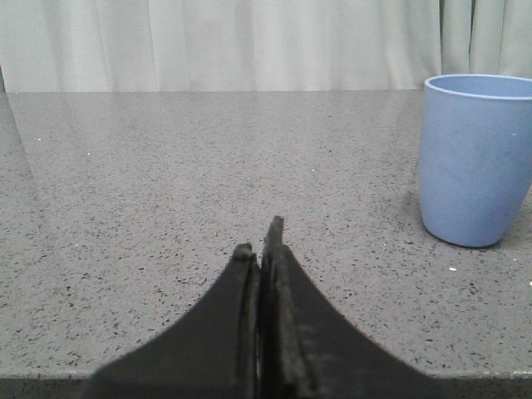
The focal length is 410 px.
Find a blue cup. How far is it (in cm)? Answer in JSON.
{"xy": [475, 143], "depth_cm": 24.2}
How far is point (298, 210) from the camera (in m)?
0.33
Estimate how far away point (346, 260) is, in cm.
26.8
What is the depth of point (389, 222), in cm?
31.4
